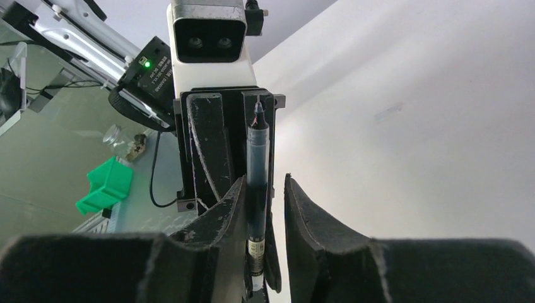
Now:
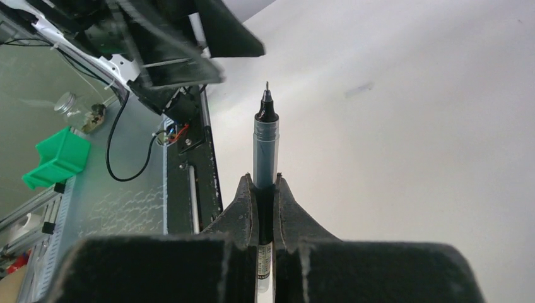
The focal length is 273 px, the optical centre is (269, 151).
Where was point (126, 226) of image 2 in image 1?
hidden
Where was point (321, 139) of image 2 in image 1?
[352, 163]
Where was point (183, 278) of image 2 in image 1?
on the gripper
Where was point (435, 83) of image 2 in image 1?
[469, 101]
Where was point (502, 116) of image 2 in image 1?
out of view
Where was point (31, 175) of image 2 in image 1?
[83, 202]
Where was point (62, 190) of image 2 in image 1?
[108, 216]
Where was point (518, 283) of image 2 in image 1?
out of view
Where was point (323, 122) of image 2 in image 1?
[354, 146]
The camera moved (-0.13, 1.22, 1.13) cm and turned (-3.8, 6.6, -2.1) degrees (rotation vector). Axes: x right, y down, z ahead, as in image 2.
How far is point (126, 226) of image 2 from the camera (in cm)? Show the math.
Match in image 1: hidden, so can't triangulate
Depth ~ 56.7 cm
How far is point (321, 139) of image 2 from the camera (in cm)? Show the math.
Match in image 1: (352, 163)
Lens distortion: small
Corrected for the turn = (352, 163) rotated by (3.8, -6.6, 2.1) degrees = (318, 147)
Disparity in y = 147 - 139 = 8 px, too small to triangulate
Depth ~ 44.4 cm
